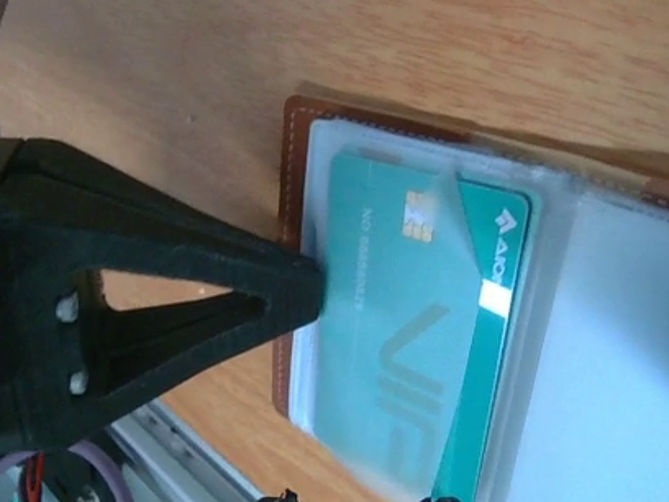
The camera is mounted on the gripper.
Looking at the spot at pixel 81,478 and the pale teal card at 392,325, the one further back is the spot at pixel 81,478.
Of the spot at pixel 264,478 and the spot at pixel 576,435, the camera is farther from the spot at pixel 264,478.
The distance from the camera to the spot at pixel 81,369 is 152 millimeters.
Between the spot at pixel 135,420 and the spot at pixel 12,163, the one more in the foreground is the spot at pixel 12,163.
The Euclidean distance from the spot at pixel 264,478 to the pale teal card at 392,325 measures 107 millimeters.
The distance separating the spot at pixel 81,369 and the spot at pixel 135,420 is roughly 177 millimeters.
